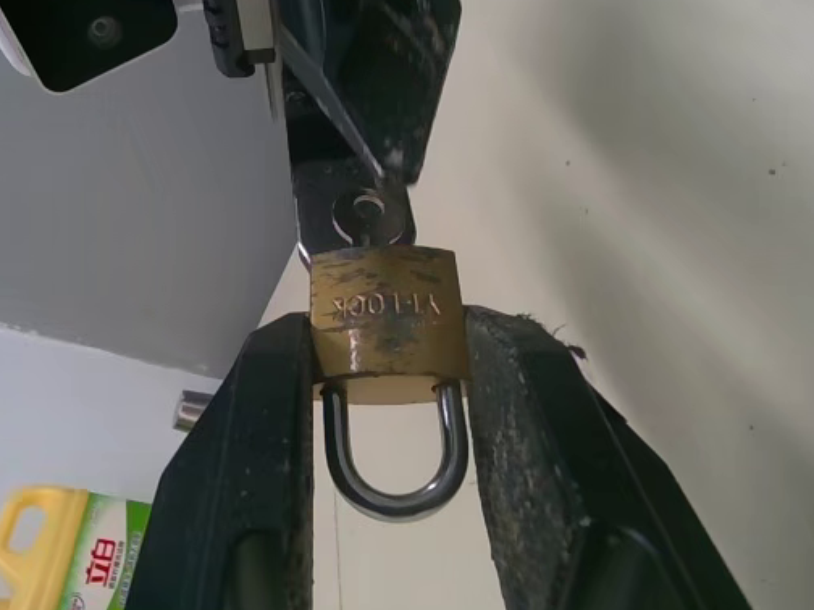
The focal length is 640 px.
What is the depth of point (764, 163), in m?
0.170
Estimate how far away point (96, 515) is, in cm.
57.6
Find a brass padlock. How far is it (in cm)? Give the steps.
Position in the image: (388, 317)
Edges: (310, 313), (462, 313)
Apparent span = 462 - 310 = 152 px
True span ≈ 2.2 cm
Depth = focal length × true span / apparent span = 640 × 2.2 / 152 = 9.3 cm
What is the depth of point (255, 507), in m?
0.061
